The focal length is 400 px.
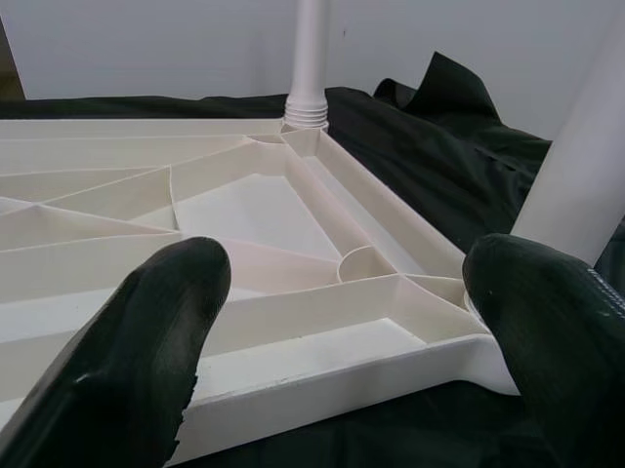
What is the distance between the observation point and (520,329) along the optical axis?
0.080 metres

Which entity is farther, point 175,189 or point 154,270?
point 175,189

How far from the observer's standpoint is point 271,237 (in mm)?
271

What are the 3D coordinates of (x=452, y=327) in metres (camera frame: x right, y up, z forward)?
(0.065, -0.045, 0.187)

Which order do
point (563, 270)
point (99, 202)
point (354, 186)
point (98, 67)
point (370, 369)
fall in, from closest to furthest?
1. point (563, 270)
2. point (370, 369)
3. point (99, 202)
4. point (354, 186)
5. point (98, 67)

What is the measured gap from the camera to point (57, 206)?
0.223 meters

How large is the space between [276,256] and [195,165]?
126 millimetres

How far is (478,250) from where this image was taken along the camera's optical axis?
9.7cm

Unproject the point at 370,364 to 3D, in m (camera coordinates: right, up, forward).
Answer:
(0.022, -0.054, 0.161)

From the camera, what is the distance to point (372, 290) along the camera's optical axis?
199mm

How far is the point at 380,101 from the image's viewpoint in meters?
0.571

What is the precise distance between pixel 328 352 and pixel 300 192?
16.5 cm

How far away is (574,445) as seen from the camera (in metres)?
0.066

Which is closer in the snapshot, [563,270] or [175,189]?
[563,270]

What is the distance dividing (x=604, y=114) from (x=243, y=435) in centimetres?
19.3

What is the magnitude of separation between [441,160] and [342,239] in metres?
0.242

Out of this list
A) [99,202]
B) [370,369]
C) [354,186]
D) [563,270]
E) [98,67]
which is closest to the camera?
[563,270]

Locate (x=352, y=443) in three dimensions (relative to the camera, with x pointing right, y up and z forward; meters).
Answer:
(0.015, -0.086, 0.161)

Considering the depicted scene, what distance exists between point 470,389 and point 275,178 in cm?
23.2

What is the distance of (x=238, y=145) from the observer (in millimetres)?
337

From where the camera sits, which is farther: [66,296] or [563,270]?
[66,296]

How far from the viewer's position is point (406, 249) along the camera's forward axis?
0.271 m

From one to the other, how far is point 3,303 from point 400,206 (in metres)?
0.235
